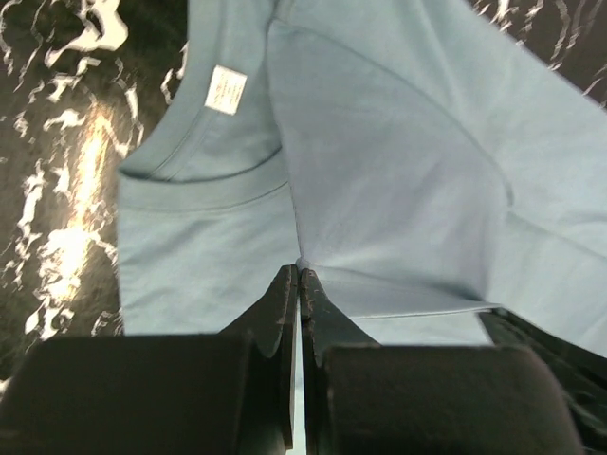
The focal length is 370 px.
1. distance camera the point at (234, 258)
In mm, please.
283 mm
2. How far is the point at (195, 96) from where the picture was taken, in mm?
239 mm
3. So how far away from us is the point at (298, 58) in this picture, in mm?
250 mm
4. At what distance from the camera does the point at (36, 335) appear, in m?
0.260 m
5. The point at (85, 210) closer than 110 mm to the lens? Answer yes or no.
no
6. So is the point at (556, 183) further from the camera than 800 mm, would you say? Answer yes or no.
no
